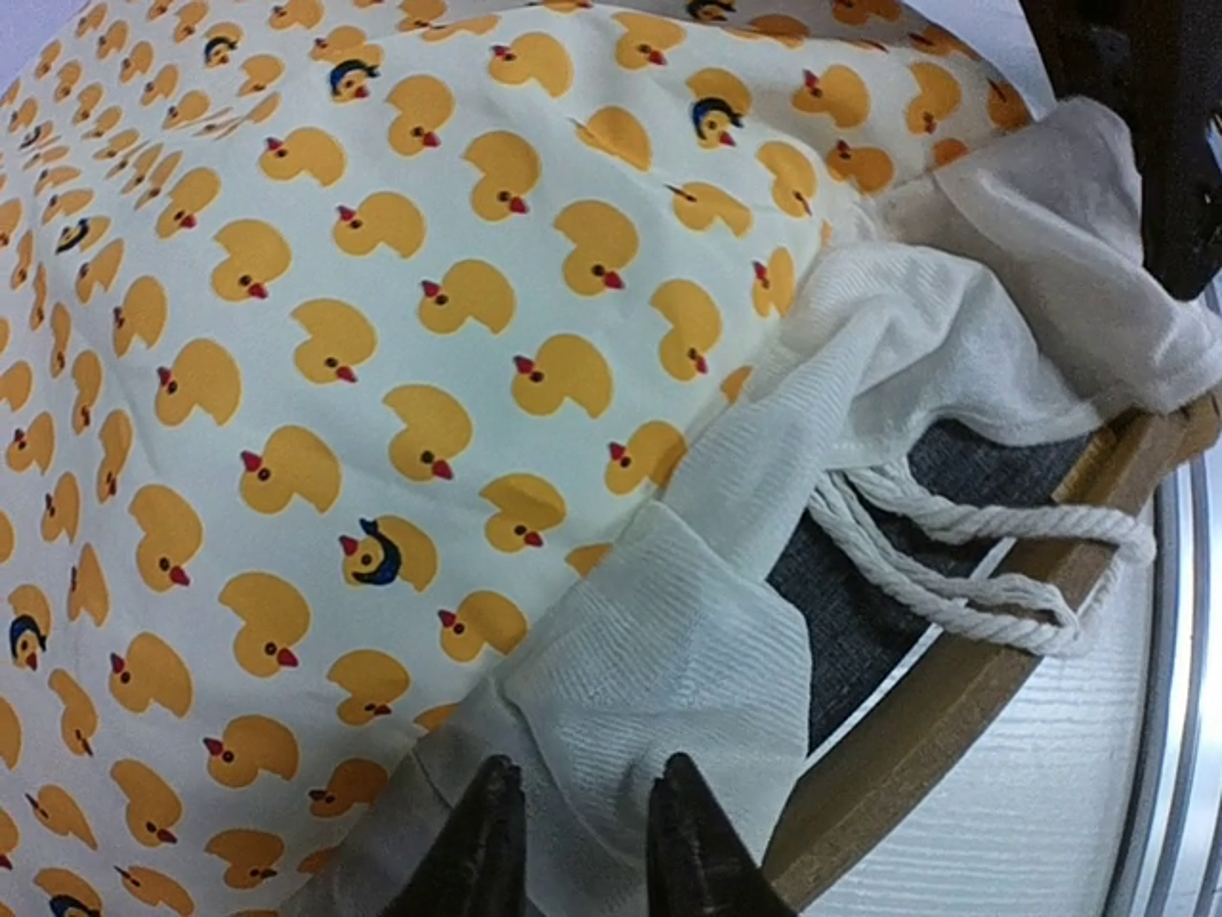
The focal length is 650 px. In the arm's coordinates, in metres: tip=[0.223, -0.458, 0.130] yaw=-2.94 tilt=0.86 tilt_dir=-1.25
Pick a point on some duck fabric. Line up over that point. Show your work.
Duck fabric: at (447, 348)
Spot straight below the gripper: (589, 784)
Error right in the image ≈ -0.023 m
Error up in the image ≈ 0.069 m
Image right, in the arm's axes = (cos(yaw), sin(yaw)) = (cos(-2.94), sin(-2.94)) = (-0.980, -0.200)
Image up, in the arm's axes = (-sin(yaw), cos(yaw)) = (0.200, -0.980)
Move = error right * image right + error up * image up = -0.023 * (-0.980, -0.200) + 0.069 * (0.200, -0.980) = (0.036, -0.063) m
Target = tip + move = (0.223, -0.458) + (0.036, -0.063) = (0.259, -0.521) m
Distance to move = sqrt(0.036^2 + (-0.063)^2) = 0.073 m
Lined up to begin with (within 0.02 m)? 0.073 >= 0.02, so no
